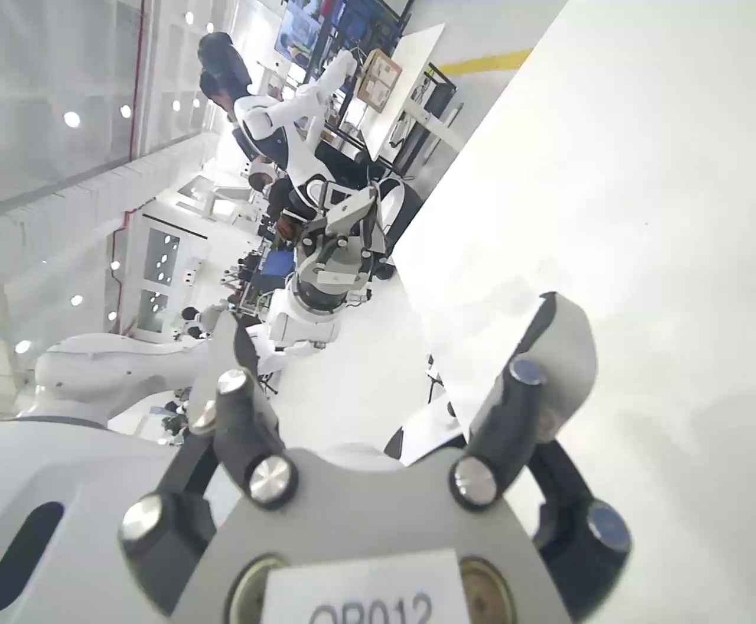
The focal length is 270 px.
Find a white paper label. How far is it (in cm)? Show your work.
Position in the image: (403, 588)
Endpoints: (266, 586), (462, 586)
Size in the image = 462 - 266 = 196 px
Real size ~ 3.2 cm
Distance from the camera = focal length * real size / size in the image = 270 * 3.2 / 196 = 4.4 cm
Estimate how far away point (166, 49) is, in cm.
348.8
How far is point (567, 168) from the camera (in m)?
0.308
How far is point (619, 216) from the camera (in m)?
0.250
